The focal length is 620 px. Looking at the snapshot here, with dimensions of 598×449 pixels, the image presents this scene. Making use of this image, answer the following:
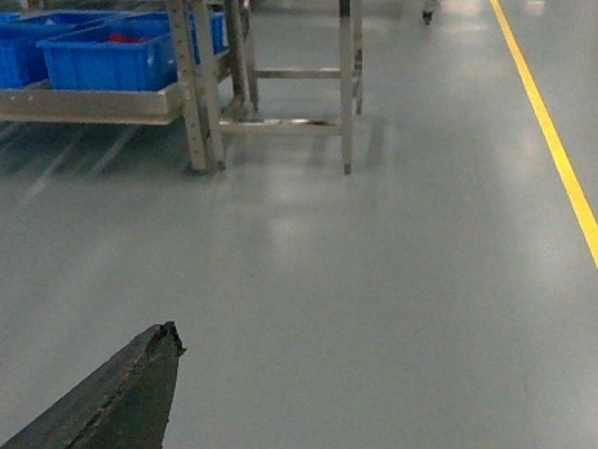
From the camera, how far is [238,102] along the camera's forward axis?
276.9 cm

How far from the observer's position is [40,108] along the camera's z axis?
2083 mm

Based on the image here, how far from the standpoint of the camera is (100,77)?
2032mm

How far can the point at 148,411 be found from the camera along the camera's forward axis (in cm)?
9.2

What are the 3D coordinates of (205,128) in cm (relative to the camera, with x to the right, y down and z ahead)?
(-33.6, -34.8, 228.2)

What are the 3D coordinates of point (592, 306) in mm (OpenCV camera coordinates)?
(769, 216, 1561)

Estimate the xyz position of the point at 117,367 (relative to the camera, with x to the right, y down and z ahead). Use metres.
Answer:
(-0.025, 0.020, 0.089)

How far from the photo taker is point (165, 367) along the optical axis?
9.8cm

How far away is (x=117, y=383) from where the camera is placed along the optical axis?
8.6 cm

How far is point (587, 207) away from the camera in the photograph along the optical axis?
197.5 cm

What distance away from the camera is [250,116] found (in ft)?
9.09

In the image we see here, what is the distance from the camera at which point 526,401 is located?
4.341 ft
